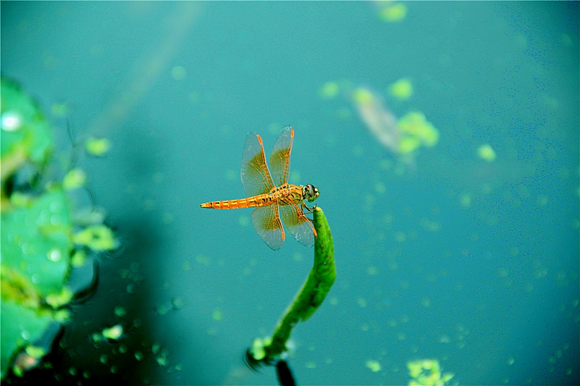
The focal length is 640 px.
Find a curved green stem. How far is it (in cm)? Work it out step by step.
Position in the image: (301, 297)
Opposite edges: (254, 367), (329, 228)
Size in the image = √((329 - 254)² + (367 - 228)²) = 158 px
True size ≈ 4.1 cm
Depth = focal length · true size / size in the image = 640 · 4.1 / 158 = 16.6 cm
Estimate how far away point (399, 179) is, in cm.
18.8
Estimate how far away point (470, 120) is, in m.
0.192
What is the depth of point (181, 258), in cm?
18.7
